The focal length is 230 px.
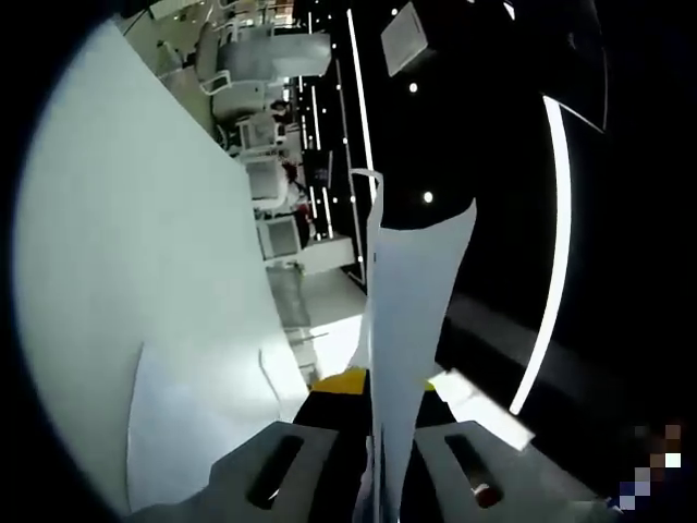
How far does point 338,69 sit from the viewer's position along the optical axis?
4227 mm

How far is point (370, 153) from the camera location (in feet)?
12.652

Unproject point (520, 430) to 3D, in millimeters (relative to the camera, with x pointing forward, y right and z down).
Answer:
(1766, 1831, 2051)

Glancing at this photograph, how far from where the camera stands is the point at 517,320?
211.2cm

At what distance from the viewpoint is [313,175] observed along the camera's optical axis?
2.809 m

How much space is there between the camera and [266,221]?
215.8 centimetres

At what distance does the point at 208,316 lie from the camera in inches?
8.86

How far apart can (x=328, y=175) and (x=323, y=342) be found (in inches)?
119.52

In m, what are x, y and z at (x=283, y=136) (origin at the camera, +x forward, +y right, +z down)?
(3.341, -1.487, -2.171)

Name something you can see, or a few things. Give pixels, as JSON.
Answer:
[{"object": "broad white table", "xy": [131, 251]}]

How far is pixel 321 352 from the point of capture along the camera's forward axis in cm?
393.3

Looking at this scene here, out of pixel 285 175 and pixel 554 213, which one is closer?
pixel 554 213

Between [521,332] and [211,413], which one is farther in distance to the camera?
[521,332]

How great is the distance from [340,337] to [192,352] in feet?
14.544

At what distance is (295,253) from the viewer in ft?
7.655

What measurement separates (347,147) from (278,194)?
3805 millimetres

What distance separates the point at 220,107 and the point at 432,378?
4.971 m

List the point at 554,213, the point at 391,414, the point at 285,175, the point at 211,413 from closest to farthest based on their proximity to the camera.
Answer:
the point at 391,414 → the point at 211,413 → the point at 554,213 → the point at 285,175
